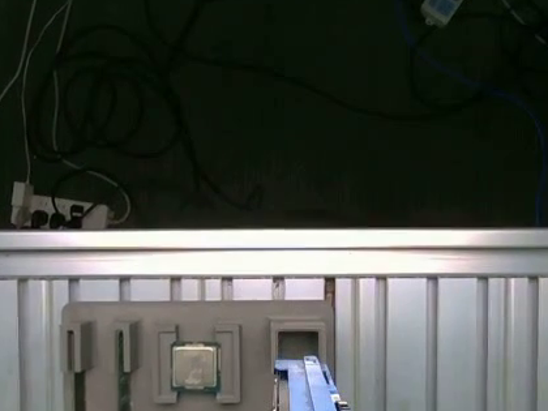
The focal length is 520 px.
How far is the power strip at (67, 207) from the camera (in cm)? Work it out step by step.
True size: about 22.5 cm
Edge pixels: (12, 204), (110, 211)
Size in pixels = sqrt((110 - 12)^2 + (211 - 204)^2) = 98 px
Distance from the camera = focal length * true size / size in pixels = 520 * 22.5 / 98 = 119.4 cm
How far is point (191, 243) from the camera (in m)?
0.400
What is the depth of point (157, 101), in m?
1.231
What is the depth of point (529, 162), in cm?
124.3
